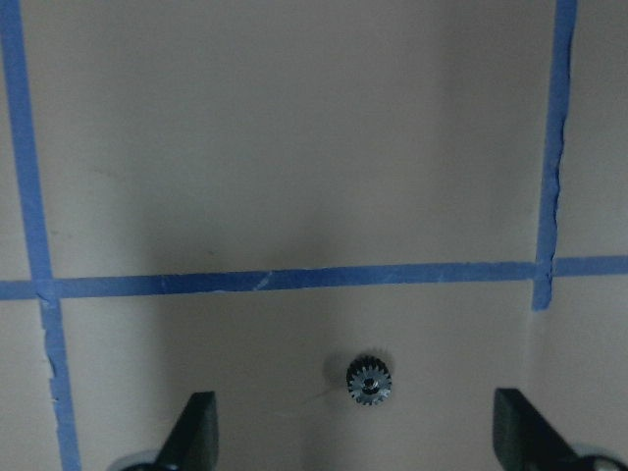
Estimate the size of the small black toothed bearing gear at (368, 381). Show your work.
True size: about 2.4 cm
Opposite edges: (368, 356), (368, 404)
Size in the image = 404 - 356 = 48 px
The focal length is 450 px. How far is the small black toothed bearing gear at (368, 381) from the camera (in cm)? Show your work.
Depth = focal length * true size / size in the image = 450 * 2.4 / 48 = 22.5 cm
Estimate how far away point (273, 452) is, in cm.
24.0
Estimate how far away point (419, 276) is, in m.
0.224
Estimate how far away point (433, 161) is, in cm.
21.3
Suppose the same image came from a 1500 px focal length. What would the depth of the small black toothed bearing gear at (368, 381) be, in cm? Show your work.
Depth = focal length * true size / size in the image = 1500 * 2.4 / 48 = 75.0 cm
